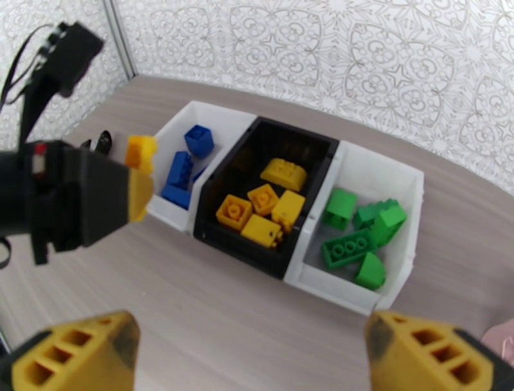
**Zoomed in at the bottom of this image and scrolling up, which of the yellow brick near (286, 212) or the blue brick near (198, 137) comes into view first? Answer in JSON.**
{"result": "the yellow brick"}

**In image coordinates where y increases downward, which object has the bigger y value: the green lego near (341, 204) or the blue brick near (198, 137)? Answer in JSON.**
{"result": "the green lego"}

**Measured horizontally, which is nearer the left border of the photo: the blue brick near (198, 137) or the green lego near (341, 204)? Answer in JSON.**
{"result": "the blue brick"}

**Scanning the image like a line of English text, which would you come to first, the green lego near (341, 204) or the blue brick near (198, 137)? Answer in JSON.**
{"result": "the blue brick"}

